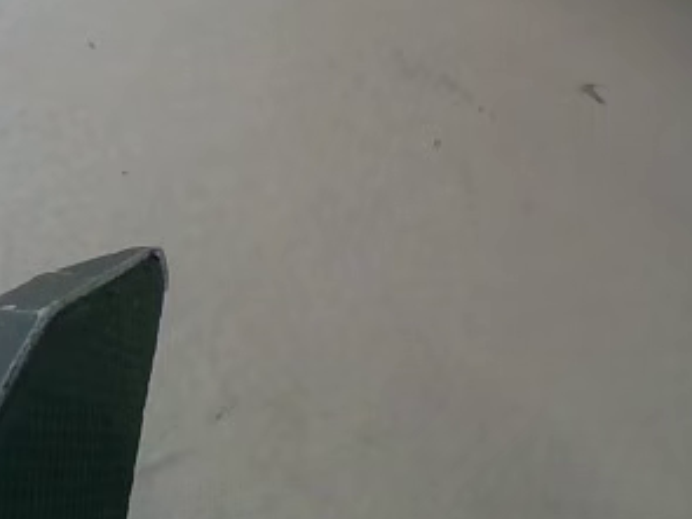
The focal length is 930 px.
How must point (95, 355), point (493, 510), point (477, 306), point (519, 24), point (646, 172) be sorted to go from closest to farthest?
1. point (95, 355)
2. point (493, 510)
3. point (477, 306)
4. point (646, 172)
5. point (519, 24)

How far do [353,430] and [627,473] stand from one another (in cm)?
4.7

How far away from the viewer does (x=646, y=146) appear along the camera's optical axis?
220mm

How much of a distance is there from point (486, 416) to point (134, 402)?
8.0 centimetres

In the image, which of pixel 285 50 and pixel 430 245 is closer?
pixel 430 245

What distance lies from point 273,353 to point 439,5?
0.13 metres

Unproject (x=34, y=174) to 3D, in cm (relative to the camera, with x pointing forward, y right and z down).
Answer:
(18.3, -6.0, -1.7)

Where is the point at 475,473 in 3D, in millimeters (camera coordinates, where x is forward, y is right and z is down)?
(151, 21, 35)

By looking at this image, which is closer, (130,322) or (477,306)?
(130,322)

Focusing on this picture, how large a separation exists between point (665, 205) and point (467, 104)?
0.05m

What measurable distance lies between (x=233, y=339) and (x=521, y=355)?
5.2 cm

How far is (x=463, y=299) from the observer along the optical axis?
17.7 cm

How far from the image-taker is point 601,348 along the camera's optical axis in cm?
17.3

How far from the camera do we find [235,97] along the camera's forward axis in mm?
209

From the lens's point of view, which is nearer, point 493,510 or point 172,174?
point 493,510

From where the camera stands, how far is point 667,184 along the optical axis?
0.693ft

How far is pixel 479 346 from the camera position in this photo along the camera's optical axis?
0.555 ft

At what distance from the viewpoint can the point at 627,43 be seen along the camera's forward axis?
0.25 m

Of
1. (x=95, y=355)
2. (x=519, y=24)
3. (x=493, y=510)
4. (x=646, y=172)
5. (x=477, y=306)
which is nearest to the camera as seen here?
(x=95, y=355)

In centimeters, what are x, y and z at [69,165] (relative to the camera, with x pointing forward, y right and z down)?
(18.6, -5.4, -1.9)

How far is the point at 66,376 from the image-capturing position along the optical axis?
0.08 meters

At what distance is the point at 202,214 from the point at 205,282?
18 mm

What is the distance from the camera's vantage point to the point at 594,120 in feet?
0.74
